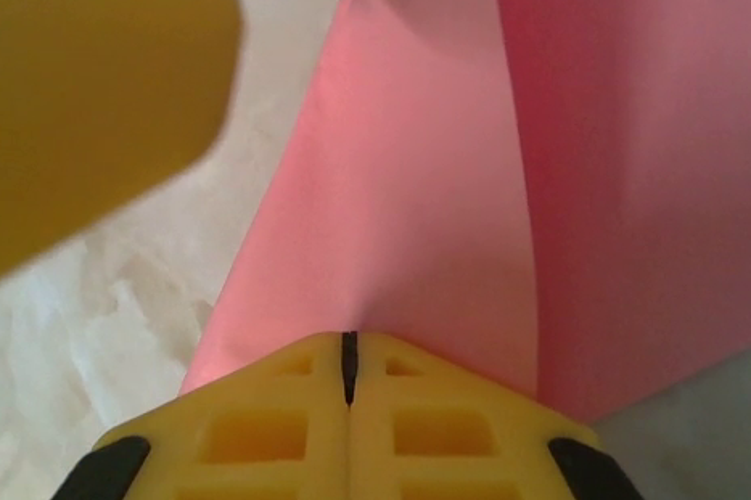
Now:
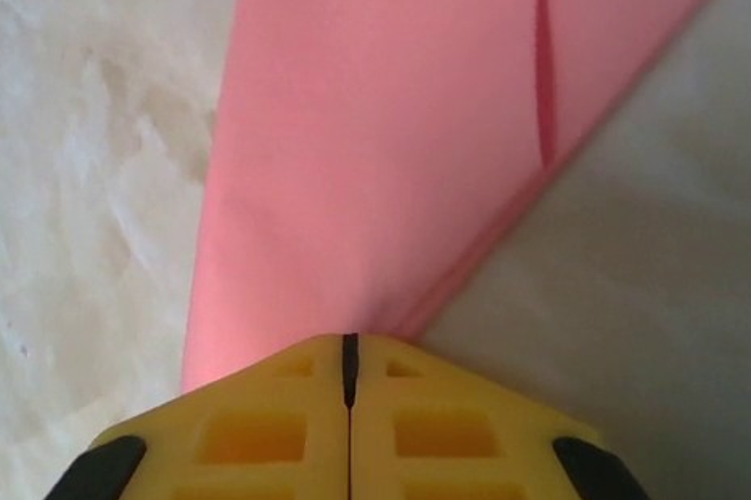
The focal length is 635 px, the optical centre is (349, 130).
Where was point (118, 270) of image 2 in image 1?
[73, 418]
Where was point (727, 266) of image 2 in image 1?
out of view
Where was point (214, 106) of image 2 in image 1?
[204, 297]
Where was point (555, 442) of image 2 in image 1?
on the gripper
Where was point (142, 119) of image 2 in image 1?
[120, 284]
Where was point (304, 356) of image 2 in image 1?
on the gripper
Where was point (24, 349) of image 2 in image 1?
out of view
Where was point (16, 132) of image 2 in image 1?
out of view
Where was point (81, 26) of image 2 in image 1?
hidden
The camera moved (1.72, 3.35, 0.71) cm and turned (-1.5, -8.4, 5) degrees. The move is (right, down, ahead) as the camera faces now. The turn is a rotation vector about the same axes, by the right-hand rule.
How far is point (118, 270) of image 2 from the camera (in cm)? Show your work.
Same point in image 1: (73, 418)
Lens distortion: small
With the camera's turn undone = (73, 418) rotated by (1.5, 8.4, -5) degrees = (203, 403)
Parallax in y = 403 - 270 = 133 px
Pixels from centre = 403 - 130 = 273 px
Depth = (focal length * move down - pixels from centre * move ahead) / parallax = (635 * 3.35 - 273 * 0.71) / 133 = (2127.25 - 193.83) / 133 = 1933.42 / 133 = 14.5 cm
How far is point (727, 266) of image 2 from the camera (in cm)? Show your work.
Same point in image 1: out of view, so can't triangulate
Estimated depth ≈ 6.4 cm
